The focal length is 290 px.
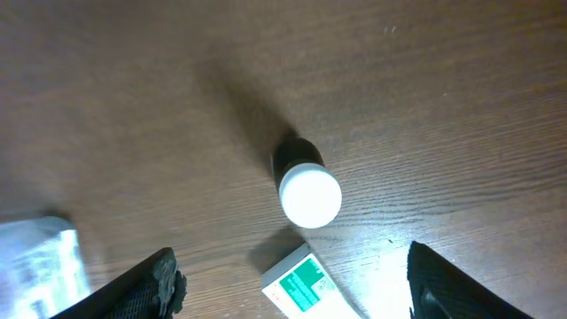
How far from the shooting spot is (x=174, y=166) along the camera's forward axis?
0.245 meters

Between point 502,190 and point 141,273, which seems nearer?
point 141,273

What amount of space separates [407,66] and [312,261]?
0.183 meters

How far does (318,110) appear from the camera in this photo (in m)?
0.246

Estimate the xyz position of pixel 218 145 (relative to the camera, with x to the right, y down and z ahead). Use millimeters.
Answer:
(-53, -11, 245)

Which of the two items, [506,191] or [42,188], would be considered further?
[506,191]

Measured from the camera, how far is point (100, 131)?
0.238m

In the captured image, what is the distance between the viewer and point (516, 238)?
0.887 feet

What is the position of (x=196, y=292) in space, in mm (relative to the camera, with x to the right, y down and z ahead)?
(-77, 122, 260)

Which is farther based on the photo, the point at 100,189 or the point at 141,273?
the point at 100,189

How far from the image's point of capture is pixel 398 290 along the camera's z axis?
27.1 cm

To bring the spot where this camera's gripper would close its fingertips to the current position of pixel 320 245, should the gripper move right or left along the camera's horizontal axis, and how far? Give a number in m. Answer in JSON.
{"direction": "right", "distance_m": 0.036}

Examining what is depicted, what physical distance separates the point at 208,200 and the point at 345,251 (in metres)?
0.132

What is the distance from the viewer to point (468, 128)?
0.255 metres

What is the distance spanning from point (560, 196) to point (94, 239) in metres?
0.427

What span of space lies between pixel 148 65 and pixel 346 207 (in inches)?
8.17

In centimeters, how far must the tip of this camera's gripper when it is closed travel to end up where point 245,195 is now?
16.0

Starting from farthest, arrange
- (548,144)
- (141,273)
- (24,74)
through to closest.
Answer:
(548,144) > (24,74) > (141,273)

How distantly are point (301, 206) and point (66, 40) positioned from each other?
234mm

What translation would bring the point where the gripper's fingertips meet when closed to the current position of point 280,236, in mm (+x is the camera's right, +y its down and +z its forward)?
(0, 35, 163)

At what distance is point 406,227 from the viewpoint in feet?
0.864

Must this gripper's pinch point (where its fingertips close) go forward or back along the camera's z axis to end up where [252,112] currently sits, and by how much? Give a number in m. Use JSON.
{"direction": "forward", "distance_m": 0.148}

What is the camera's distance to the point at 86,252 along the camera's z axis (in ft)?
0.821

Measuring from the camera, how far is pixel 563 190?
267 millimetres

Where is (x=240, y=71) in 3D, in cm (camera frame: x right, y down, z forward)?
(-3.4, -7.2, 23.8)

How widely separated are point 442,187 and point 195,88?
235mm

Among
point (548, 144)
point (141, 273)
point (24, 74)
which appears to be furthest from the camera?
point (548, 144)
